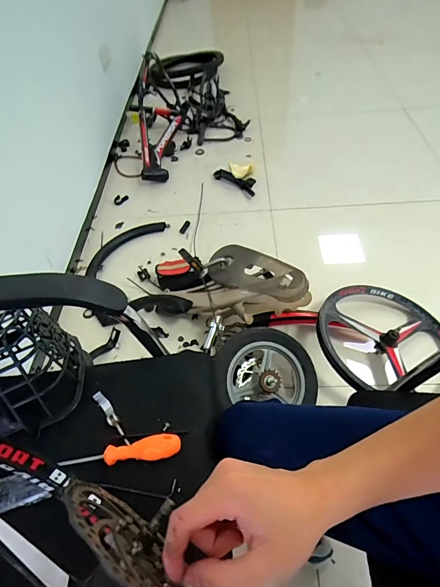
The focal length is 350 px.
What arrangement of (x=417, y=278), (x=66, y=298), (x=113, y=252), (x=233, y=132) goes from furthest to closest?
(x=233, y=132)
(x=417, y=278)
(x=113, y=252)
(x=66, y=298)

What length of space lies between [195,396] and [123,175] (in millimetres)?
1426

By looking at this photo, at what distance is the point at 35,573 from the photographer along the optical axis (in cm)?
25.0

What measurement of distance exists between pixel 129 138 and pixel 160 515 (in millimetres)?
2012

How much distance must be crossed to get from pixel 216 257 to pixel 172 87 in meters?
1.335

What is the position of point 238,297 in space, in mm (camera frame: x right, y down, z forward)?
(54, 13, 1047)

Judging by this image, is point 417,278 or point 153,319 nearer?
point 153,319

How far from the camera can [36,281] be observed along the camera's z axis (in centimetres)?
45.8

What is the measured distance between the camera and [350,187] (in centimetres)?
156.5

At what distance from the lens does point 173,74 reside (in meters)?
2.376

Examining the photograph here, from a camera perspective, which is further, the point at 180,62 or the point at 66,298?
the point at 180,62

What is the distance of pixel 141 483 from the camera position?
481 millimetres

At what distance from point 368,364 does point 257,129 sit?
1370 millimetres

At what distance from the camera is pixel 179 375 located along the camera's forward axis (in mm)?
579

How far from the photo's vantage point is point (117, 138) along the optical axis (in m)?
1.947

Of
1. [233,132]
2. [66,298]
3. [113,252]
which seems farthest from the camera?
[233,132]

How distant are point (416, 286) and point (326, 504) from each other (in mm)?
1586

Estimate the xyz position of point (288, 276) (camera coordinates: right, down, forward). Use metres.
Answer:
(0.190, -0.048, 0.972)

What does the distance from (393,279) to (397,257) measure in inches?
5.10

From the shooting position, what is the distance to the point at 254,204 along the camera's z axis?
1.500m

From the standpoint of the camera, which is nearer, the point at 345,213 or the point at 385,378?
the point at 385,378

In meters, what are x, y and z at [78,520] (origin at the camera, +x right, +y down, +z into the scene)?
(-0.096, 0.153, 0.237)

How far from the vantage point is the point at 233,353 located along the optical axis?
3.054 ft
